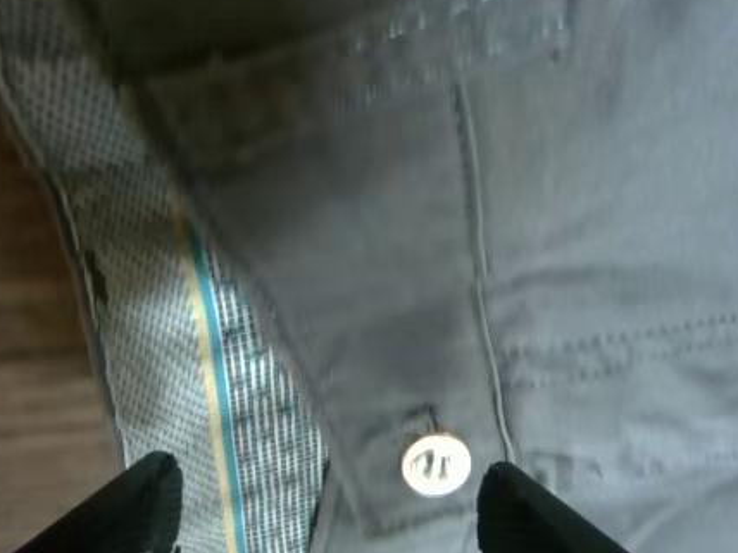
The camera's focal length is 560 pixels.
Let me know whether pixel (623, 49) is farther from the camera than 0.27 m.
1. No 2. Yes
1.
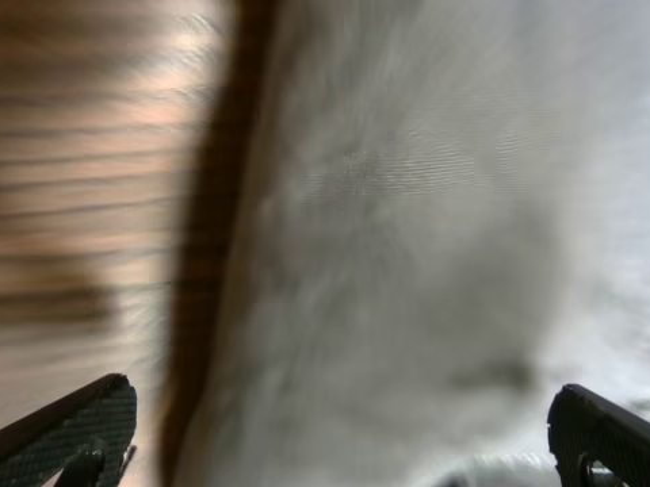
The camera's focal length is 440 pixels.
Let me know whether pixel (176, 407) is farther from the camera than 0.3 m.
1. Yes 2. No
2.
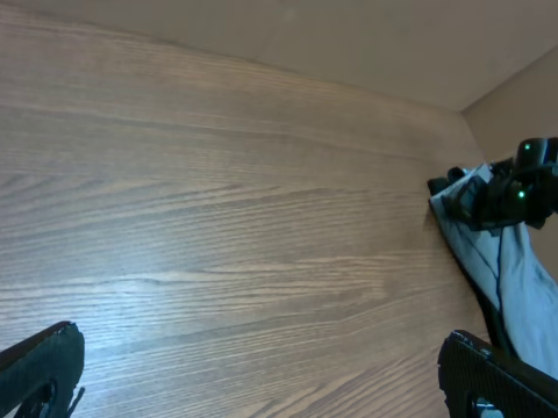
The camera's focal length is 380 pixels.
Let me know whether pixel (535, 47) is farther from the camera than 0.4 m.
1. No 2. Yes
2.
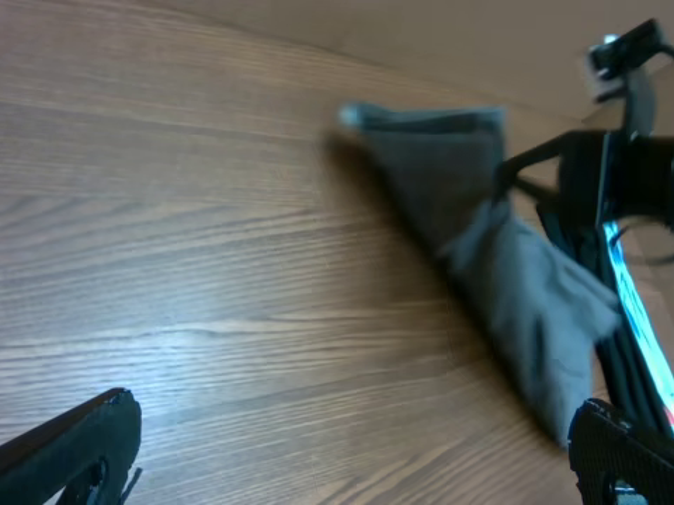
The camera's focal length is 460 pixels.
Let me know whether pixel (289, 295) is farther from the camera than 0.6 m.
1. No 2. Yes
1.
